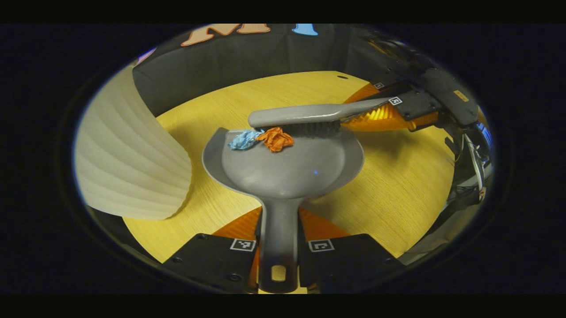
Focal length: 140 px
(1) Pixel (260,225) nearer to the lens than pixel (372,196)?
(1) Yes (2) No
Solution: 1
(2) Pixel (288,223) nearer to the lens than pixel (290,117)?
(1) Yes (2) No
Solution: 1
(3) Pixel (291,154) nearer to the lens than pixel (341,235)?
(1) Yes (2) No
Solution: 2
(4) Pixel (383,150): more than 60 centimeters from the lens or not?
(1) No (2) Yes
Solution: 1
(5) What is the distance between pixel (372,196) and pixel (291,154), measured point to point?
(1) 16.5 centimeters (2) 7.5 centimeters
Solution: 1
